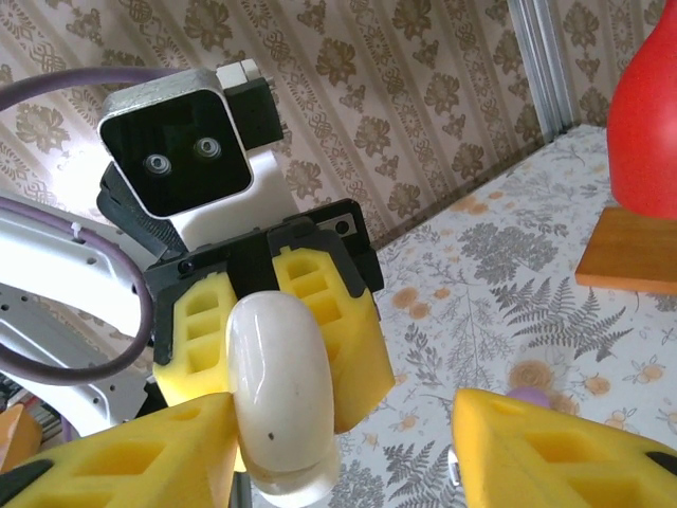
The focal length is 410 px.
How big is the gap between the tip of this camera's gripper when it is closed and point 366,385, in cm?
1.8

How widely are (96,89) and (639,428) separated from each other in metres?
0.748

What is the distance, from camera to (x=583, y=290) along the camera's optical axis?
0.451 m

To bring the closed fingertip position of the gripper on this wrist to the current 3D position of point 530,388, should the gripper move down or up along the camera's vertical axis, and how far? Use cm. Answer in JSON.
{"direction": "down", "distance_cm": 9.1}

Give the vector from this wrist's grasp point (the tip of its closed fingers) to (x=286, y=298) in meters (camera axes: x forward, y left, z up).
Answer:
(0.003, 0.014, 0.025)

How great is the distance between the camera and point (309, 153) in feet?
2.307

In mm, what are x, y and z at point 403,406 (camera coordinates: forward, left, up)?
(450, -68, -167)

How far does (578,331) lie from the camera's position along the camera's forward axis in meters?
0.417

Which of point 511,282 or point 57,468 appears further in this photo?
point 511,282

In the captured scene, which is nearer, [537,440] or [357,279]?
[537,440]

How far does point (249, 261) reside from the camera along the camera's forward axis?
16.8 cm

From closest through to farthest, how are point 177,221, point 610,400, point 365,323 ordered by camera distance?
point 365,323 → point 177,221 → point 610,400

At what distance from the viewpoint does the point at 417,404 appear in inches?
17.48

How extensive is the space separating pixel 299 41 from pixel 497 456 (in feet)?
2.202

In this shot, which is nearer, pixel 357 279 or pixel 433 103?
pixel 357 279

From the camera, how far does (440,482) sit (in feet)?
1.212

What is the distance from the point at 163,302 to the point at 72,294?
0.204 meters

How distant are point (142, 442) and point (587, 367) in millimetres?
417

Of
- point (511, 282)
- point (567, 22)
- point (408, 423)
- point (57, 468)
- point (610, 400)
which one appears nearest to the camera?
point (57, 468)

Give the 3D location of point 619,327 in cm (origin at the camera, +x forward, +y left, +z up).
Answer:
(39.9, -27.1, -7.2)

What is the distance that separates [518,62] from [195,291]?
2.541 ft

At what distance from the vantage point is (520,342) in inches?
17.31

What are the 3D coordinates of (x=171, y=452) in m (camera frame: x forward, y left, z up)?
(0.066, 0.027, -0.032)

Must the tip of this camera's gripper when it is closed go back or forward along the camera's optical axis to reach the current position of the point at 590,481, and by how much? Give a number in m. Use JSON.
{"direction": "back", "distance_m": 0.035}

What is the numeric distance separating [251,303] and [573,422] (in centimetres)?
6.8

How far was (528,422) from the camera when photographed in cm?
7.3

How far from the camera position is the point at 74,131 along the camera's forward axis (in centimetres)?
60.4
